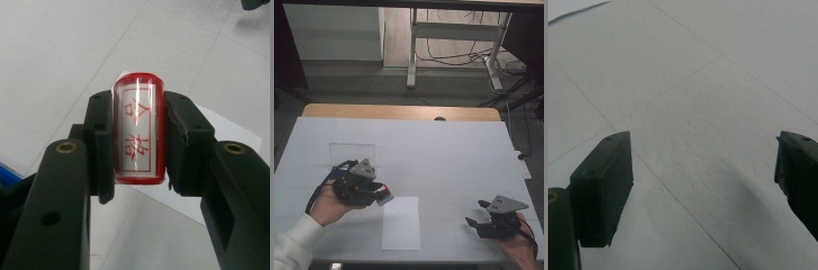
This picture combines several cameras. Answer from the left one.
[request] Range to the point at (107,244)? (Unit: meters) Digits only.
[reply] 0.193
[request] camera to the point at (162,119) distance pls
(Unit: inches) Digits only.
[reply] 4.1
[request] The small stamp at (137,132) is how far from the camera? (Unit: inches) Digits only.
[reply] 4.0
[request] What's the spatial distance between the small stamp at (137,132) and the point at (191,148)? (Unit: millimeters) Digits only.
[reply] 26
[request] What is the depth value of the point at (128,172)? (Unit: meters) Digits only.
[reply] 0.101
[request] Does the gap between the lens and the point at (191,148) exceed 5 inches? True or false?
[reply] False.
